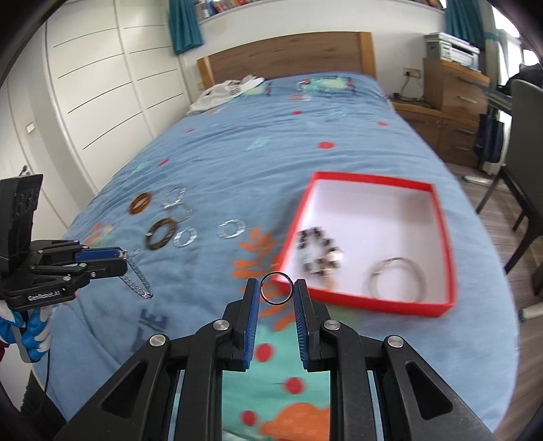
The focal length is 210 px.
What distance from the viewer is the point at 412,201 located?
0.957 ft

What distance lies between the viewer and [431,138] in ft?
3.77

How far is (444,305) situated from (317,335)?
0.18 meters

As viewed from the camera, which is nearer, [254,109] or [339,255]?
[339,255]

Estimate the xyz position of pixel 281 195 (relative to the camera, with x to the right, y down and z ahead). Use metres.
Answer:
(0.010, -0.065, 0.372)

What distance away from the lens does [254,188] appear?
0.40m

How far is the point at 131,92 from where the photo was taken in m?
1.07

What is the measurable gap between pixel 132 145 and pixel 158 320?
1579mm

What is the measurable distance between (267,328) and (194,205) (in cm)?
29.2

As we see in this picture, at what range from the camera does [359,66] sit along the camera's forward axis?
1185mm

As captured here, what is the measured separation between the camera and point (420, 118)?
1085 millimetres

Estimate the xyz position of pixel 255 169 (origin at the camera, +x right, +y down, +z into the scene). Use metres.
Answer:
(-0.048, -0.140, 0.458)

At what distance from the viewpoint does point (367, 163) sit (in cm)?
39.9

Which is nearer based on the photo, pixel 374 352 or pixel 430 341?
pixel 374 352

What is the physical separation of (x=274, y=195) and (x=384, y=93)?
131.9 cm

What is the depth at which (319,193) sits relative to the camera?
1.167 ft

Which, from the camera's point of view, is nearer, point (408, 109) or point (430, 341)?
point (430, 341)

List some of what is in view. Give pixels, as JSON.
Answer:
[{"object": "ring", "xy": [276, 287]}]
